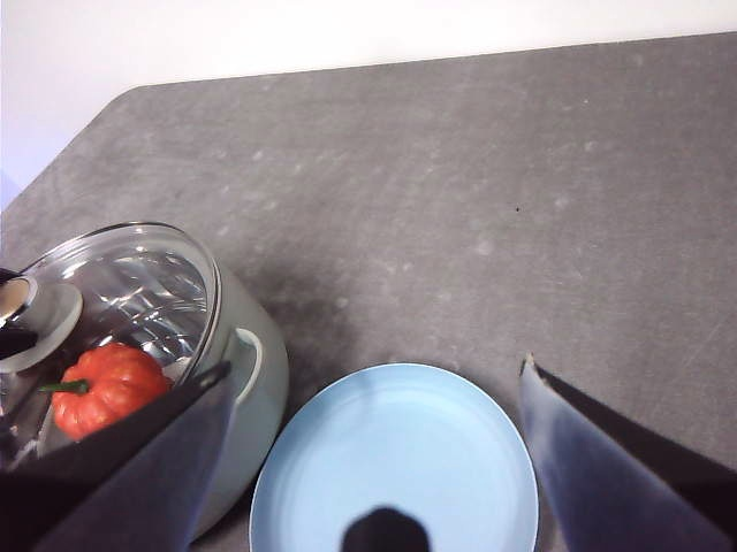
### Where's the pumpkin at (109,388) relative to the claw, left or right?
left

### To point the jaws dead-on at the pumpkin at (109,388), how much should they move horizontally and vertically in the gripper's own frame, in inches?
8 left and 6 down

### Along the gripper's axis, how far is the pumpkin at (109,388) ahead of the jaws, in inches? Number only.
8

